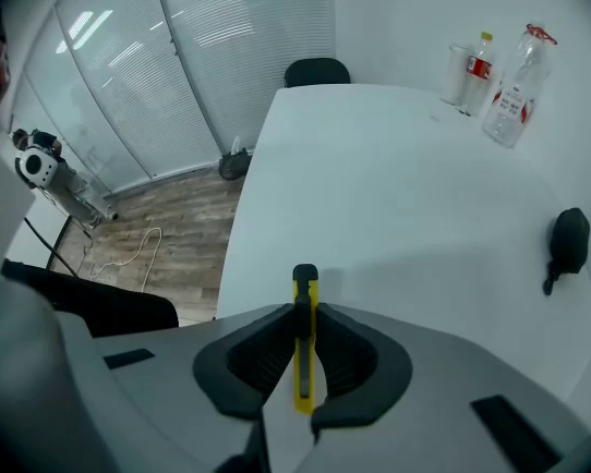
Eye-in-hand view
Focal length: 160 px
How far is the white table located at column 397, row 198 to pixel column 413, row 238?
Roughly 2.1 inches
Next: the yellow utility knife located at column 303, row 340 or the white table located at column 397, row 198, which is closer to the camera?
The yellow utility knife
Range to pixel column 203, row 274?
Roughly 44.9 inches
